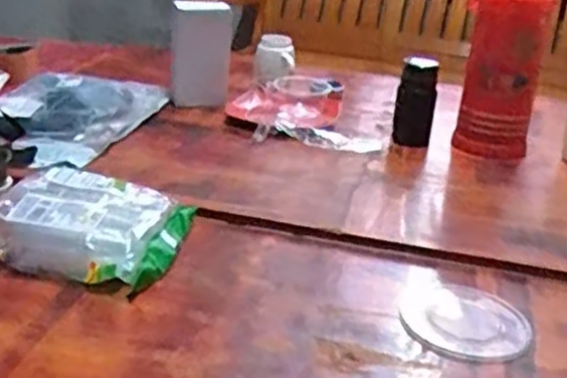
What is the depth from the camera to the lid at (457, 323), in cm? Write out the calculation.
Edges: (399, 303), (532, 341)
Real size across the view ≈ 15.9 cm
Size in the image = √((532 − 399)² + (341 − 303)²) = 138 px
Focal length ≈ 750 px
Depth = focal length × real size ÷ size in the image = 750 × 15.9 ÷ 138 = 86.4 cm
